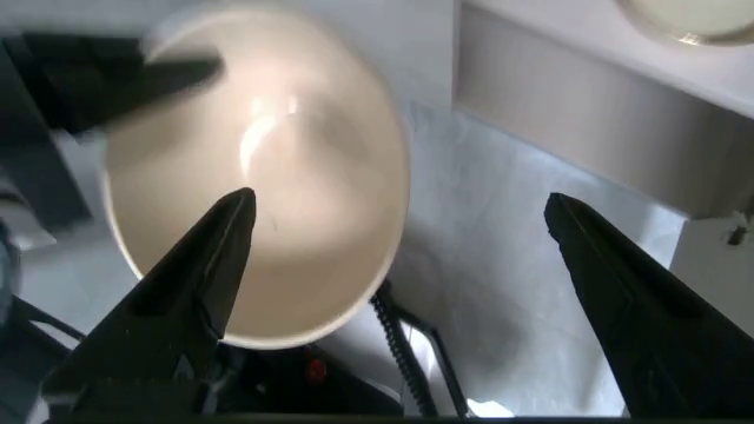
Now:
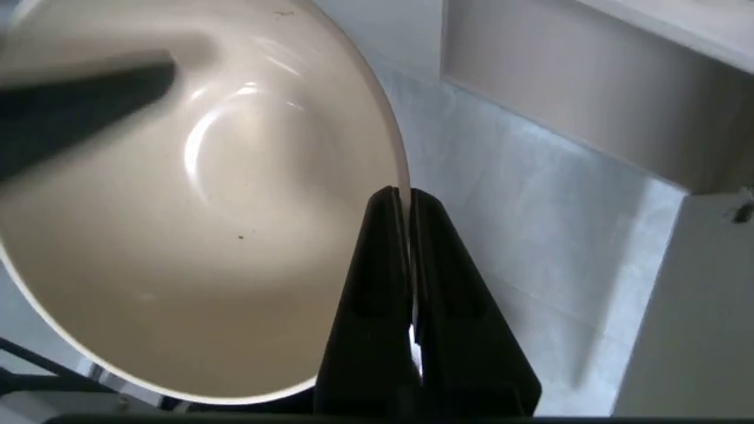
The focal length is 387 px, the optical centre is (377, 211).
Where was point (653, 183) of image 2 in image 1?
[657, 209]
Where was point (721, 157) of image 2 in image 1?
[718, 184]
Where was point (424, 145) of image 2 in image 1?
[437, 169]
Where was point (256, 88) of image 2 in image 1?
[297, 109]
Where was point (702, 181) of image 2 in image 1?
[701, 208]
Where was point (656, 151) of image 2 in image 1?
[657, 178]
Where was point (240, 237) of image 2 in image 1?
[276, 229]
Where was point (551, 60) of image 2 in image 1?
[556, 92]
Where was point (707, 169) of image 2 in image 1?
[705, 195]
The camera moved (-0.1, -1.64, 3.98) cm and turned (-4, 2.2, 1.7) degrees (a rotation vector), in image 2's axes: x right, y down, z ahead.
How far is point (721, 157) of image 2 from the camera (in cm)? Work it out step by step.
Same point in image 1: (718, 184)
Lens distortion: small
Without the rotation = (718, 184) rotated by (4, -2.2, -1.7) degrees = (694, 148)
Disparity in x = 694 − 721 = -27 px
Pixels from centre = 694 − 377 = 317 px
Depth = (focal length × move right − pixels from centre × move ahead) ÷ disparity = (387 × (-0.1) − 317 × 3.98) ÷ (-27) = (-38.7 − 1261.66) ÷ (-27) = -1300.36 ÷ (-27) = 48.2 cm
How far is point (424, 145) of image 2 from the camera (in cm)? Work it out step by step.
Same point in image 1: (437, 169)
Lens distortion: small
Without the rotation = (437, 169) rotated by (4, -2.2, -1.7) degrees = (421, 140)
Disparity in y = 140 − 145 = -5 px, too small to triangulate
Estimated depth ≈ 70.4 cm
